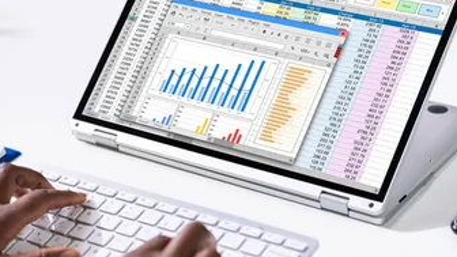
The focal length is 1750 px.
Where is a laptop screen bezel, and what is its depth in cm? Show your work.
Position in the image: (253, 162)
Endpoints: (101, 59), (435, 75)
Size in the image = √((435 − 101)² + (75 − 59)²) = 334 px
Physical size ≈ 31.4 cm
Distance from the camera = focal length × physical size / size in the image = 1750 × 31.4 / 334 = 164.5 cm
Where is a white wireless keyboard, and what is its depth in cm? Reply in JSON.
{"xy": [163, 215], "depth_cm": 162.6}
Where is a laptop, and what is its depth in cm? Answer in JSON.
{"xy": [280, 75], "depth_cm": 169.7}
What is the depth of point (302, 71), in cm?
168.8
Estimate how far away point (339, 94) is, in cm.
166.6
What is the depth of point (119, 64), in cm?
177.1
